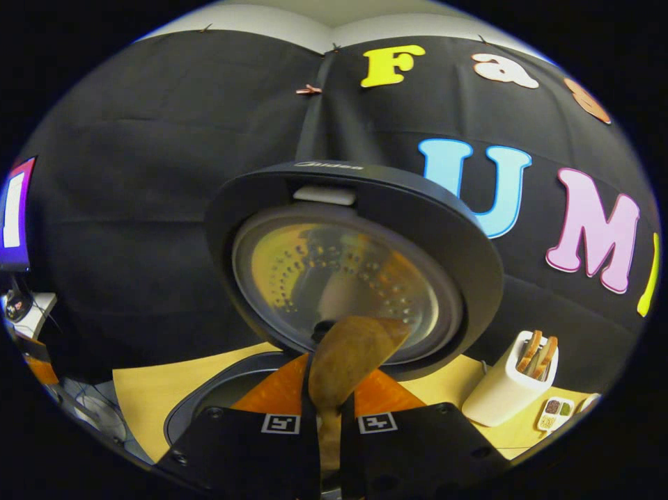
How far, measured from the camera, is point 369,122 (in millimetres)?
810

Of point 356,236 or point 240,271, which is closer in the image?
point 356,236

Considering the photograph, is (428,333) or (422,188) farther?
(428,333)

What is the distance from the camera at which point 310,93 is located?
0.901 meters

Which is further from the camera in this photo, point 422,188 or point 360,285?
point 360,285

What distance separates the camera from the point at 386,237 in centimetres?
11.0

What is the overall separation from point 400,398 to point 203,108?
103.4cm

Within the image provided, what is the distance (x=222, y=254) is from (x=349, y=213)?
132 mm

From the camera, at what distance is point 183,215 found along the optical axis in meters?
0.710

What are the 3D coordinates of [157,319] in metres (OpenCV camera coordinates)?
(-0.761, 0.336, 0.694)

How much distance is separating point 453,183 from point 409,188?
2.087 feet

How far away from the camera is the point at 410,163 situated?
0.738 meters

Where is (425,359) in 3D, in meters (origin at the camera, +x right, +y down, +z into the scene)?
(0.089, 0.117, 0.176)

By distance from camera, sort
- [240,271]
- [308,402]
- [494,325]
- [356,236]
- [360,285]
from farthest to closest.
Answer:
[494,325], [240,271], [360,285], [356,236], [308,402]

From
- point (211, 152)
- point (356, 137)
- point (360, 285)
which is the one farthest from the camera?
point (356, 137)

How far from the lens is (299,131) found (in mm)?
963

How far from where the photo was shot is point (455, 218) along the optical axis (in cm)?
8.5

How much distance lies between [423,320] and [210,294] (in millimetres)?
976

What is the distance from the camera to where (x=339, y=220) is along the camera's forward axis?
11.5 cm

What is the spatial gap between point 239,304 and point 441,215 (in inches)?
9.17

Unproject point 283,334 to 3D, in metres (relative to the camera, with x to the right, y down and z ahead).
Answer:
(-0.063, 0.121, 0.258)

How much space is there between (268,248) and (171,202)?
75.7 centimetres

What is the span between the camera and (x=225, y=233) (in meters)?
0.159
